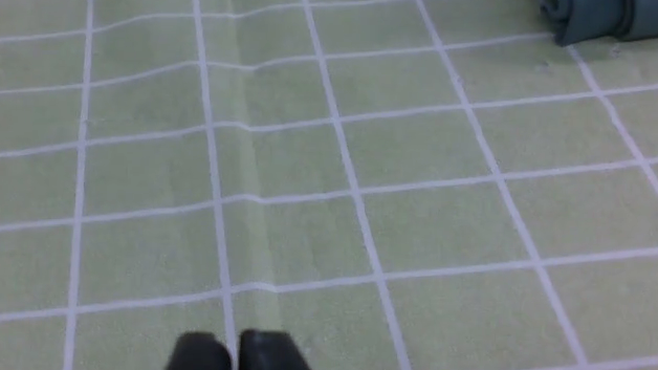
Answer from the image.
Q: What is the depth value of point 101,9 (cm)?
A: 40.2
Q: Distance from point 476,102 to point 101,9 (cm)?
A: 16.6
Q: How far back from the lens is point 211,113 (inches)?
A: 13.7
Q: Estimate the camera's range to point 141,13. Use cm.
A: 39.8
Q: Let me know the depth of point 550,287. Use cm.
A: 28.9
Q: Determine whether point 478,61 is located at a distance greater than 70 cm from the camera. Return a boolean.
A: false
